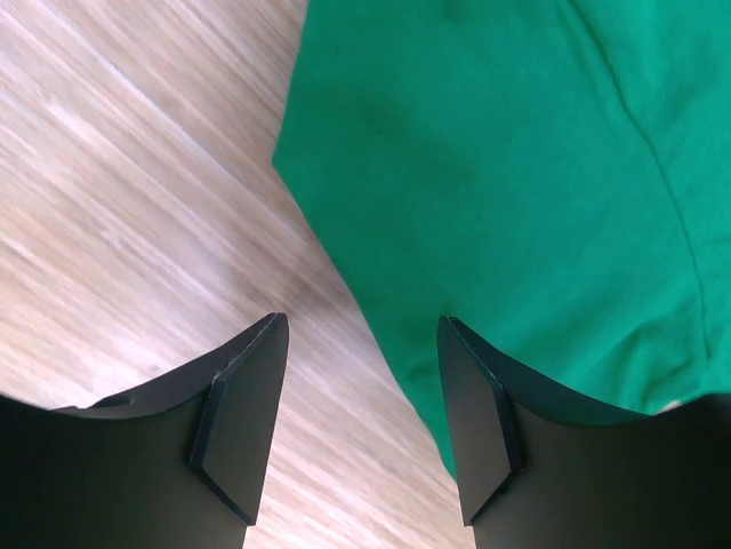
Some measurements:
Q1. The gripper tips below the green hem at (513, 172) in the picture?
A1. Yes

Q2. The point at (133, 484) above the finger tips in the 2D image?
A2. No

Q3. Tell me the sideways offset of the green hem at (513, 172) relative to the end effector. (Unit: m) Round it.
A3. Right: 0.05 m

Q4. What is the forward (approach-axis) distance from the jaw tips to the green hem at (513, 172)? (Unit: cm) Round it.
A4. 3 cm

